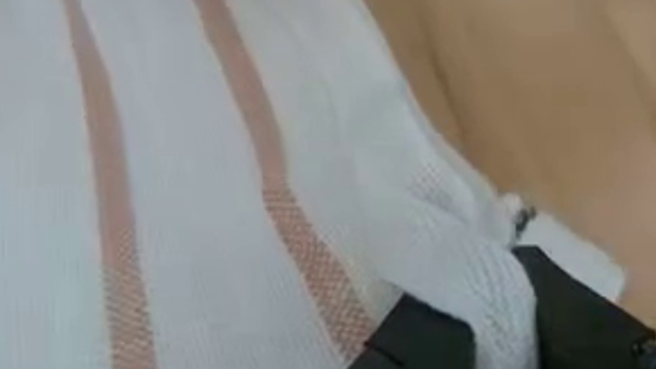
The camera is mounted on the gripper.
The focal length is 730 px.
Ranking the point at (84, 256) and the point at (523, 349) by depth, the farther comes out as the point at (84, 256).
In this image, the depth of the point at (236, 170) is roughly 16.0 centimeters.
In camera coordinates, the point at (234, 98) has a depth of 16.9 centimeters.
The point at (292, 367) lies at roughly 13.6 centimeters from the camera.
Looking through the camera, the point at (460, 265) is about 9.7 centimeters away.
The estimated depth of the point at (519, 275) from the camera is 9.3 centimeters.
